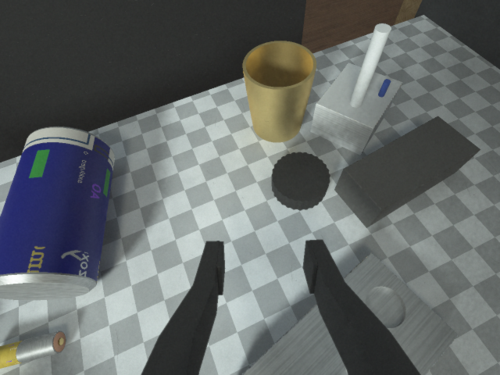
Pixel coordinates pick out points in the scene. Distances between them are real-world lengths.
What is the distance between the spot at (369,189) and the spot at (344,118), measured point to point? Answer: Approx. 7.1 centimetres
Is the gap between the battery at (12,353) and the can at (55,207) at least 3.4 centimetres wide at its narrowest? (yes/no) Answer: No
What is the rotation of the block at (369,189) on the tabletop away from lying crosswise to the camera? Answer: Approx. 30°
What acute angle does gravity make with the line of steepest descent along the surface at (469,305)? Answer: Approx. 90°
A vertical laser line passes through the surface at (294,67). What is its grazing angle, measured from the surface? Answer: Approx. 4°
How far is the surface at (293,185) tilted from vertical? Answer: Approx. 90°
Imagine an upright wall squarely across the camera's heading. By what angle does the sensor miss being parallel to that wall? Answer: Approx. 61°
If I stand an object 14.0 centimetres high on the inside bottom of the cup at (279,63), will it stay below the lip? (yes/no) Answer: No
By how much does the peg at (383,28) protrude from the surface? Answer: Approx. 6.8 centimetres
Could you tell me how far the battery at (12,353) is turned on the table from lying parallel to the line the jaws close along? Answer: Approx. 12°
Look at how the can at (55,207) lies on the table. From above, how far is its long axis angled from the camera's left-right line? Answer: Approx. 83°
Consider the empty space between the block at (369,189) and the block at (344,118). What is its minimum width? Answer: Approx. 1.7 centimetres
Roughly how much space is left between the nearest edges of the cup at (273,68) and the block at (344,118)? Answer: Approx. 0.7 centimetres
